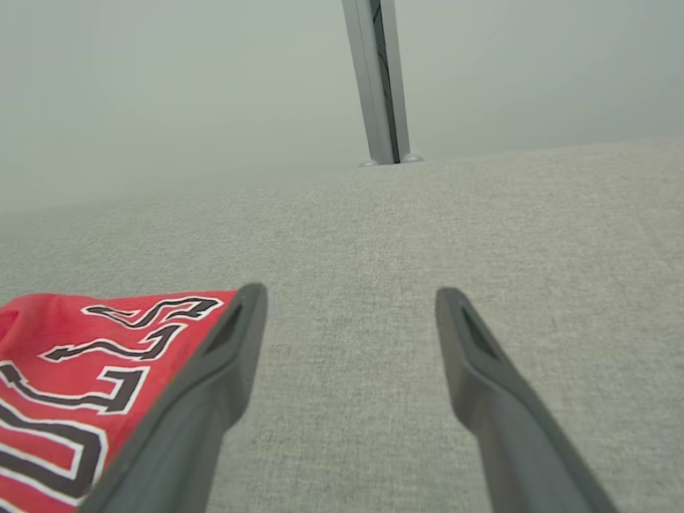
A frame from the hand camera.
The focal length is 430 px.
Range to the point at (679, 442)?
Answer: That's 5.7 inches.
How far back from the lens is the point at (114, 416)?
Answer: Close to 6.4 inches.
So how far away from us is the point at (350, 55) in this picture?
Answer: It's about 24.3 inches away.
